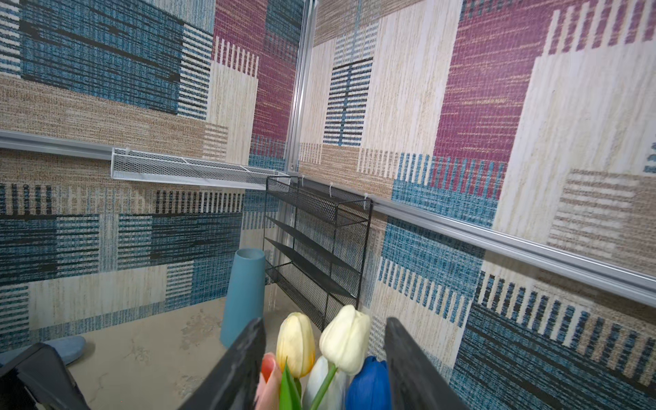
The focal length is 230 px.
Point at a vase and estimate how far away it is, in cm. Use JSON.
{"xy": [244, 301], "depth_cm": 53.6}
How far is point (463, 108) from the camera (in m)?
0.448
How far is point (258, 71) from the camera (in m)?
0.726
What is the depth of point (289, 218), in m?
0.863
